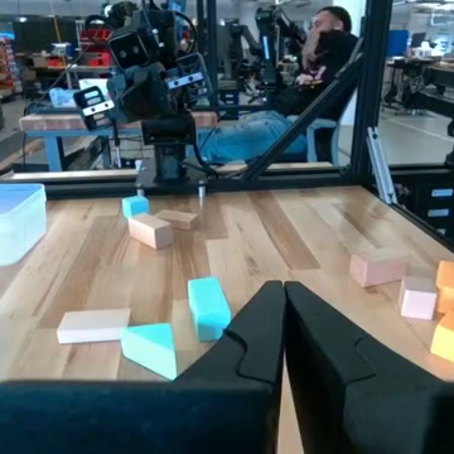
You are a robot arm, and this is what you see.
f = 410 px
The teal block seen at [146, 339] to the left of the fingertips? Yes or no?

Yes.

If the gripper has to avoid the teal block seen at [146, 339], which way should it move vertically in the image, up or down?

Up.

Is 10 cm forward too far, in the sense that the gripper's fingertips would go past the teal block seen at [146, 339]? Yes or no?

No.

